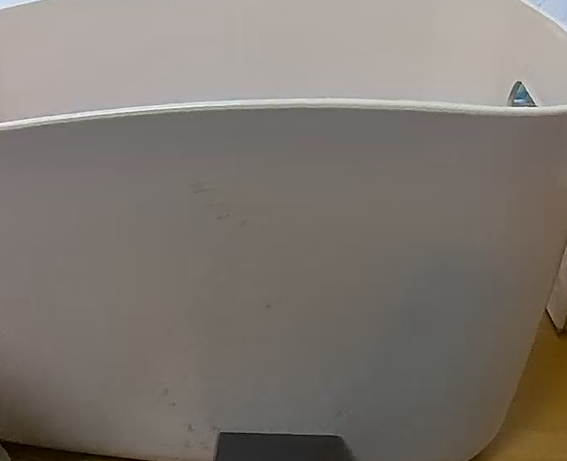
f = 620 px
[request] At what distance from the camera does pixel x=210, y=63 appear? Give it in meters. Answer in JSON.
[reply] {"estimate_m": 0.303}
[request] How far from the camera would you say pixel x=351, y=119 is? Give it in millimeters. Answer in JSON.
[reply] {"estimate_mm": 102}
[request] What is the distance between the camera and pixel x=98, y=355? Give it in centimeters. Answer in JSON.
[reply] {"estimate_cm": 14.3}
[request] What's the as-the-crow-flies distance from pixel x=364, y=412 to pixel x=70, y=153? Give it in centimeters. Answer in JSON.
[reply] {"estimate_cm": 9.1}
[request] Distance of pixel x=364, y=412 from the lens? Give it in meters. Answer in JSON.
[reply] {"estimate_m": 0.146}
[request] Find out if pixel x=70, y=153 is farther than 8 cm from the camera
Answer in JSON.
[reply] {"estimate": true}
